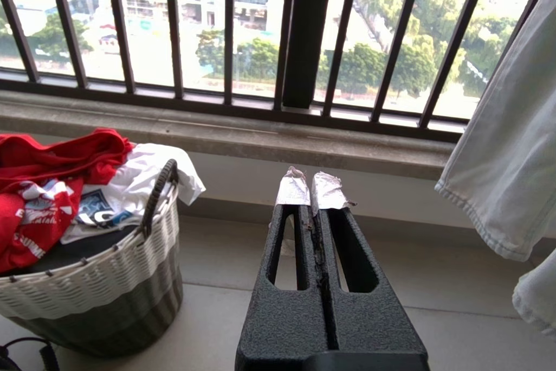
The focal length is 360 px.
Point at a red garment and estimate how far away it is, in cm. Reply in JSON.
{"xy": [20, 178], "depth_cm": 55.7}
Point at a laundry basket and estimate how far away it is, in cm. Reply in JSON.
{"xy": [97, 304], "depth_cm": 56.6}
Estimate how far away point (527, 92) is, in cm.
45.4
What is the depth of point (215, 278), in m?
0.907
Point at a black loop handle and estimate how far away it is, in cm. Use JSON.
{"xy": [167, 174], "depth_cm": 55.3}
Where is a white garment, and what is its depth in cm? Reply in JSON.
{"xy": [115, 201], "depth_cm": 61.3}
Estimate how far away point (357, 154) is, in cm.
89.1
